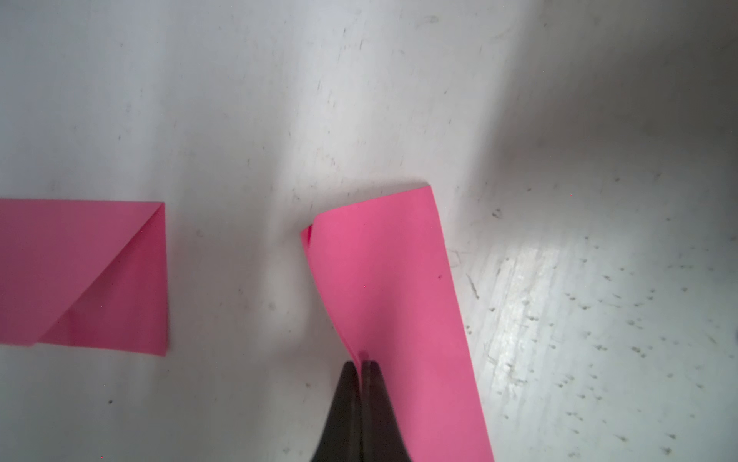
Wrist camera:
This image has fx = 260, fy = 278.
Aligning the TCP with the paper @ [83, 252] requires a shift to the left.
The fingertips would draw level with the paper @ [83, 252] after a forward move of 53 mm.
